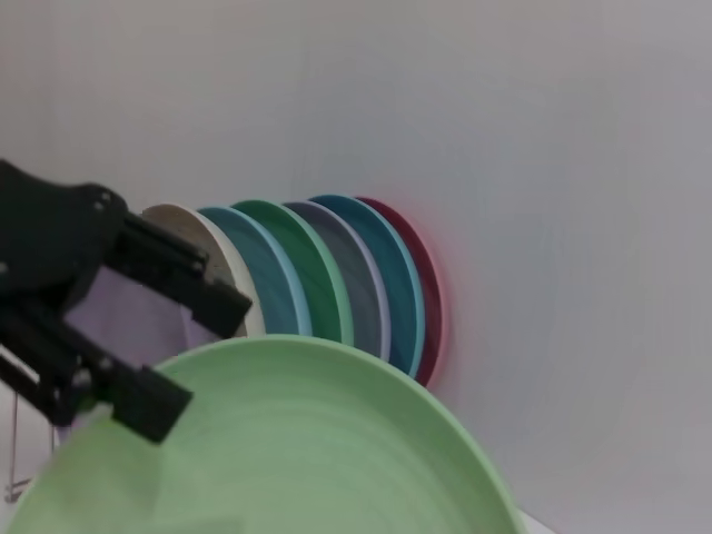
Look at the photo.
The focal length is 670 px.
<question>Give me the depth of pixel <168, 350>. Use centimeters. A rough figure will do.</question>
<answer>approximately 45 cm</answer>
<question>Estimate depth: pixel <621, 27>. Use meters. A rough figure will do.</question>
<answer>approximately 0.43 m</answer>
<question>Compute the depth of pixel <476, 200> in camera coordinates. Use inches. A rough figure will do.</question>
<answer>approximately 20 in</answer>
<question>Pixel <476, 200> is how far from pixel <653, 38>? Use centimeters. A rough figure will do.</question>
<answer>approximately 16 cm</answer>
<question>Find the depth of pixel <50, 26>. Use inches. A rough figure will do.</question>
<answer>approximately 35 in</answer>
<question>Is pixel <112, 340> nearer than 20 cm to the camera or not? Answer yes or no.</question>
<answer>no</answer>
